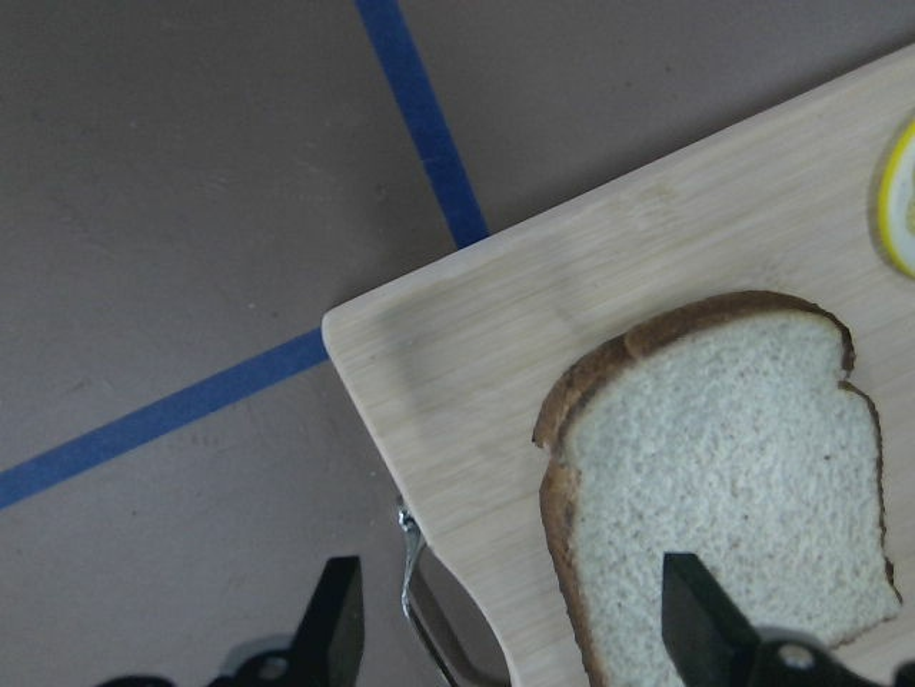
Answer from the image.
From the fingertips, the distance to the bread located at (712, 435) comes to 2.9 inches.
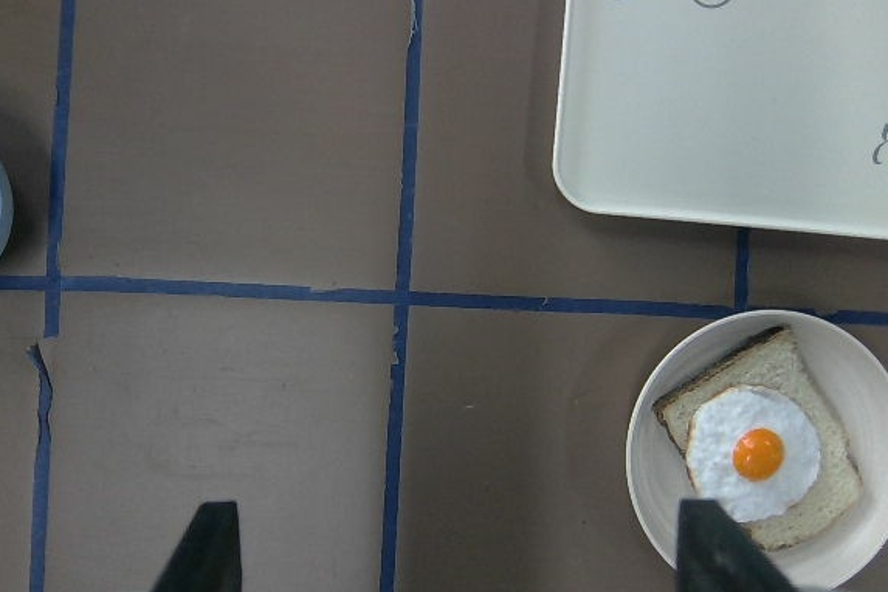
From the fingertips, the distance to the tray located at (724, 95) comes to 17.6 inches.
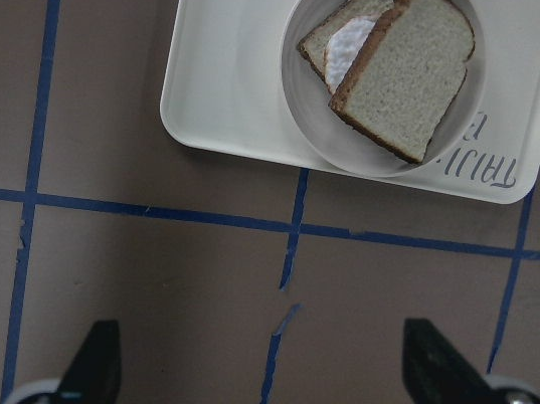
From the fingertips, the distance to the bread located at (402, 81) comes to 11.9 inches.
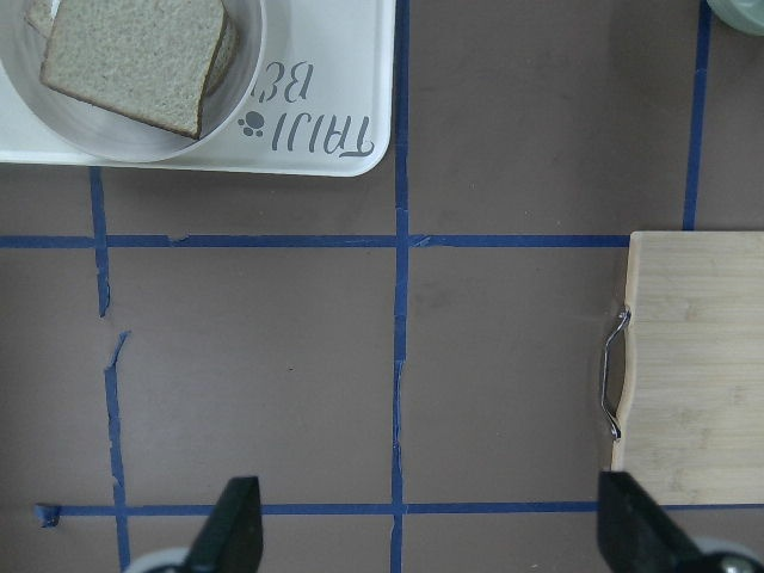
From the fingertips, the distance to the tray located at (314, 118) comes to 13.4 inches.
